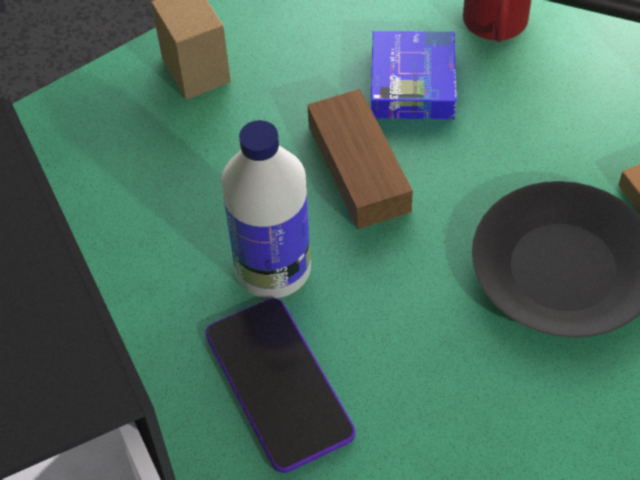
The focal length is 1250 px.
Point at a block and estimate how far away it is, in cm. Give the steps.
Pixel: (359, 159)
Endpoints: (330, 172), (388, 144)
Size in the image = sqrt((388 - 330)^2 + (172 - 144)^2) = 64 px
True size: about 6.0 cm
Depth = focal length * true size / size in the image = 1250 * 6.0 / 64 = 117.2 cm
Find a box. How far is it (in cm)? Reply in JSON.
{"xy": [192, 44], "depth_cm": 116.5}
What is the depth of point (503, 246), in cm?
110.1
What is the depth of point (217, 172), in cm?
116.8
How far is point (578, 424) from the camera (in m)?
1.01
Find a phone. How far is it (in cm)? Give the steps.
Pixel: (280, 385)
Endpoints: (240, 404), (318, 363)
Size in the image = sqrt((318 - 240)^2 + (404 - 363)^2) = 88 px
True size: about 7.3 cm
Depth = focal length * true size / size in the image = 1250 * 7.3 / 88 = 103.7 cm
